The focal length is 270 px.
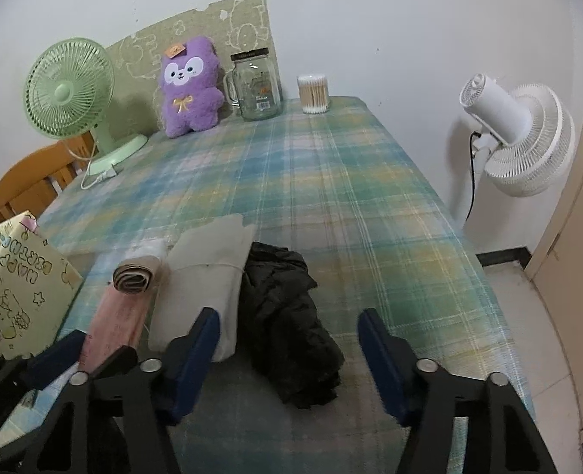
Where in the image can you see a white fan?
[518,139]

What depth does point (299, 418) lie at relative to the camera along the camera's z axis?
0.373ft

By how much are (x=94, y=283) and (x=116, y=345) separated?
13.0 cm

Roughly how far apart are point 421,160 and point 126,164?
722 mm

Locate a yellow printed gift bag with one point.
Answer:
(2, 298)

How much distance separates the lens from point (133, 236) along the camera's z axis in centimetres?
25.6

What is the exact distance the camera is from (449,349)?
125 millimetres

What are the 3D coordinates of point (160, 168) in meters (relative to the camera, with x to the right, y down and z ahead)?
(-0.215, -0.114, 0.387)

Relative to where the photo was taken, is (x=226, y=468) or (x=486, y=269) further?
(x=486, y=269)

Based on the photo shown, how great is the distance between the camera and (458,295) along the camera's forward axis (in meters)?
0.150

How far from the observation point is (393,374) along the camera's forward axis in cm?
7.1

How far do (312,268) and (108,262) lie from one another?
0.212 m

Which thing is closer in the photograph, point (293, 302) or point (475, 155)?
point (293, 302)

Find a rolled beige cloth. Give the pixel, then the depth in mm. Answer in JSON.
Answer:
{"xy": [135, 279], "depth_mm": 138}

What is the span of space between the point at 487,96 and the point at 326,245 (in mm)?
465

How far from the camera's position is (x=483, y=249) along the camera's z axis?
0.884 metres

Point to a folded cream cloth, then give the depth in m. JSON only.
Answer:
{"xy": [205, 289], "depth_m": 0.136}

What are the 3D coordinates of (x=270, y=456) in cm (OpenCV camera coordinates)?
(-1.0, 11.0, 9.9)

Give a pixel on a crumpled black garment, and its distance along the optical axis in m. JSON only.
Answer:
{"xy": [291, 328], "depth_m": 0.121}

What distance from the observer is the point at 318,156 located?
0.317 metres

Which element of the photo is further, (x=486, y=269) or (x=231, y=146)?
(x=486, y=269)

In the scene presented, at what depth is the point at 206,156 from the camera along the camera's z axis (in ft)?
1.241
